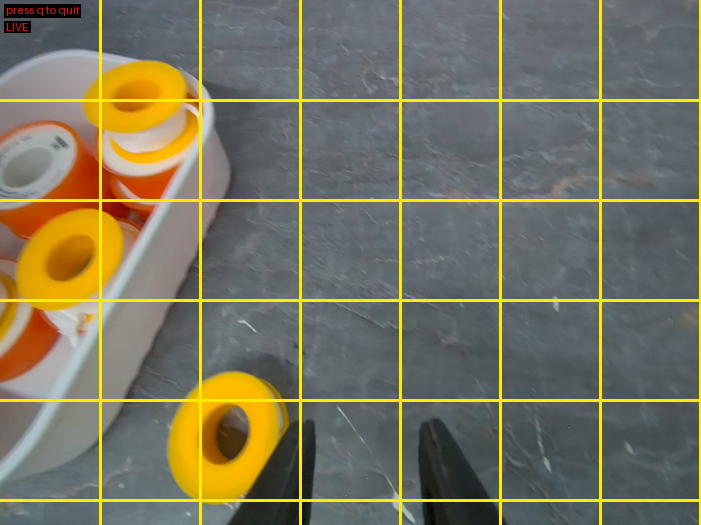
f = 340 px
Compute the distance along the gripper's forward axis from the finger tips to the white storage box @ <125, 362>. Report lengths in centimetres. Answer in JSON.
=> {"answer_cm": 8.3}
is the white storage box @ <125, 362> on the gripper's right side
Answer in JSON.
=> {"answer": false}
